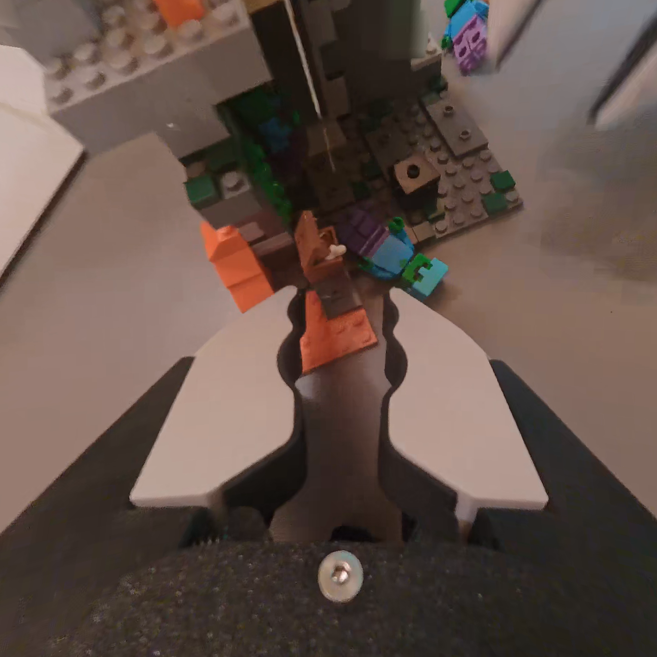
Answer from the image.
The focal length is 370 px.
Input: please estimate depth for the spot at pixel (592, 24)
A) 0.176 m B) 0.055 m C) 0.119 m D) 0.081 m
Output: A
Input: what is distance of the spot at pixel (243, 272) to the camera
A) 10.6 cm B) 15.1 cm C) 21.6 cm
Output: B
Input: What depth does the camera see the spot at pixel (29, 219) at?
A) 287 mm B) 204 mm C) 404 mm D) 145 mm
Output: B
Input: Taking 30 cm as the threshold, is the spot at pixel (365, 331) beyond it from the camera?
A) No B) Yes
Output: A
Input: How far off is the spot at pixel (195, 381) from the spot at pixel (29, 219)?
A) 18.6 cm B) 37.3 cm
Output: A
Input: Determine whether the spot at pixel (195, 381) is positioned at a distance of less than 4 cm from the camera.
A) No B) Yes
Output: A
